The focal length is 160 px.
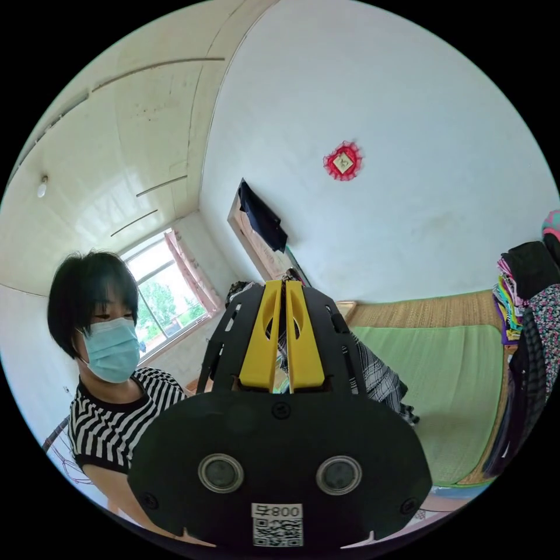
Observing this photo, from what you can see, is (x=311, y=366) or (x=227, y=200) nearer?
(x=311, y=366)

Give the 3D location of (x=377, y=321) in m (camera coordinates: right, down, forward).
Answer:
(0.725, 0.275, 1.119)

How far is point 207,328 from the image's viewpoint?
3.661 m

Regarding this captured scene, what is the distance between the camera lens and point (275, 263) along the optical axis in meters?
2.572

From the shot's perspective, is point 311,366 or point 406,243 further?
point 406,243

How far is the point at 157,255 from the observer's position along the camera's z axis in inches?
134.60

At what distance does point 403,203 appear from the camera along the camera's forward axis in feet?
2.673

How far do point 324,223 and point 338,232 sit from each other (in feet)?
0.535

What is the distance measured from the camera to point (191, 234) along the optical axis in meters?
3.669

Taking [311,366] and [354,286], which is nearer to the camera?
[311,366]

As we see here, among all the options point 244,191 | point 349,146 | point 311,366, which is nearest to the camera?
point 311,366

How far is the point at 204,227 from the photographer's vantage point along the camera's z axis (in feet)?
12.462

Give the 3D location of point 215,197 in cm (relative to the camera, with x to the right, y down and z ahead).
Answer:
(-130.0, -168.8, 276.9)

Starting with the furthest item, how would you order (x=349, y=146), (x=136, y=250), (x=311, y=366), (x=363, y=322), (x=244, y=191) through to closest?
(x=136, y=250) → (x=244, y=191) → (x=363, y=322) → (x=349, y=146) → (x=311, y=366)

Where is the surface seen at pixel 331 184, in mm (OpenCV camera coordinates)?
(389, -812, 1150)

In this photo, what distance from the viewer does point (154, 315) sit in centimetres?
328.7

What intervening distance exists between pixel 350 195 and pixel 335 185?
0.521ft

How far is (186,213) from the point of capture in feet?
12.018

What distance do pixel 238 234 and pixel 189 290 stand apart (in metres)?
2.010

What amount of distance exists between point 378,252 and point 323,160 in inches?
33.35

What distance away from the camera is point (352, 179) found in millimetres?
997

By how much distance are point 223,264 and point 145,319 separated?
2.476 meters

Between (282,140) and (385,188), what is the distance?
103.3cm
